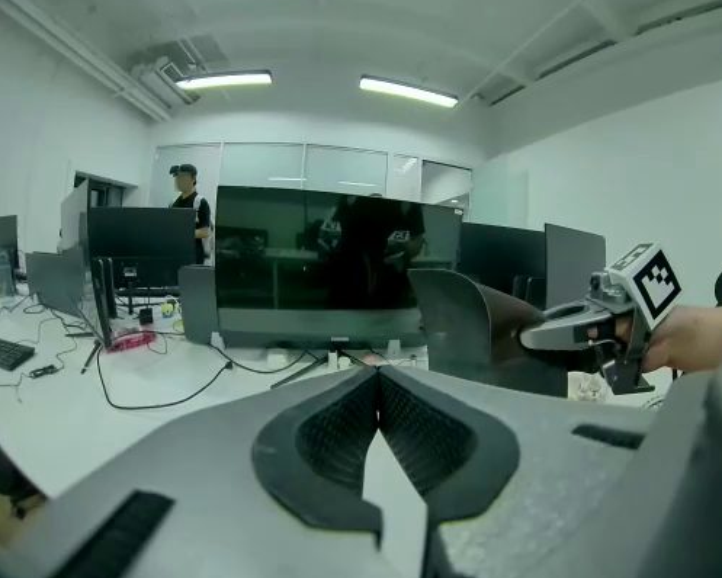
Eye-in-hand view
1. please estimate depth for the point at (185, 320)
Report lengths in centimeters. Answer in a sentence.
Measured from the camera, the point at (185, 320) is 60.6 cm away.
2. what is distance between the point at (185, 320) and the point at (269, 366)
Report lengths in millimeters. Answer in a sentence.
The vector from the point at (185, 320) to the point at (269, 366) has a length of 327 mm.
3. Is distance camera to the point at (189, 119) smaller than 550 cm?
Yes
